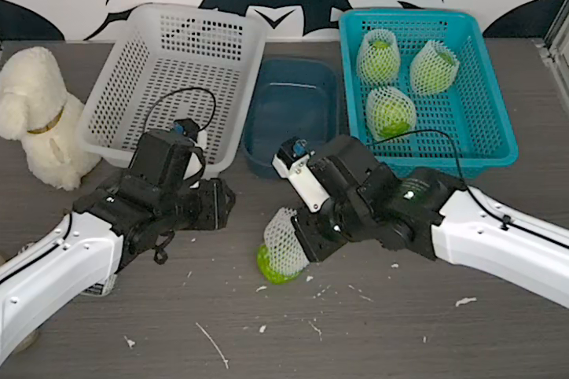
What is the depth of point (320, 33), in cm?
124.6
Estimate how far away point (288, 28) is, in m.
1.243
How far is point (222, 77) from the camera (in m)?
1.167
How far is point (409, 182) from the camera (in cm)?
61.1
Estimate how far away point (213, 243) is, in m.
0.959
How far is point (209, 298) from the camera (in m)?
0.899
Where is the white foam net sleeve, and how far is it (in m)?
(379, 58), 1.103 m
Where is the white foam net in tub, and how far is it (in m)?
(434, 69), 1.097 m
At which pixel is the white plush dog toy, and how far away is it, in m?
(31, 105), 0.888 m
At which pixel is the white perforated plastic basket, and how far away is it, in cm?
(196, 68), 117.4 cm
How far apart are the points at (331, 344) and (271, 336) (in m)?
0.087
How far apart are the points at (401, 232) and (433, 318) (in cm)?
37.4
